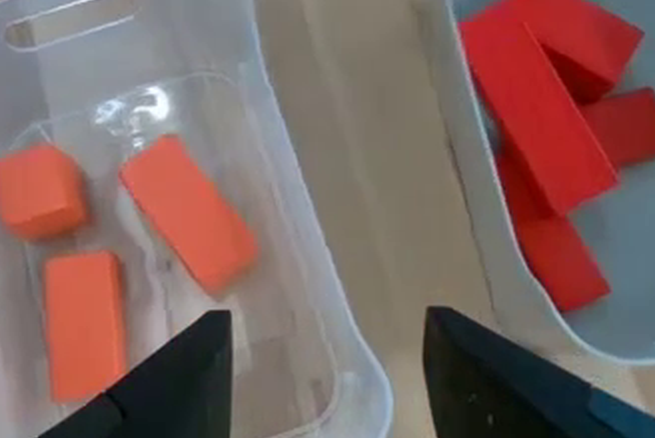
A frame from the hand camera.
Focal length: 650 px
**Question:** How far to the left or right of where the gripper is pointing is the red block near (588, 39)?
**Answer:** 12.8 centimeters right

**Question:** Going 42 centimeters along the direction the fingers point: short of the red block near (588, 39) still? Answer yes or no.
**Answer:** No

**Question:** What's the image-vertical offset of the red block near (588, 39) from the gripper's line in the wrist camera?
**Answer:** 3.2 centimeters up

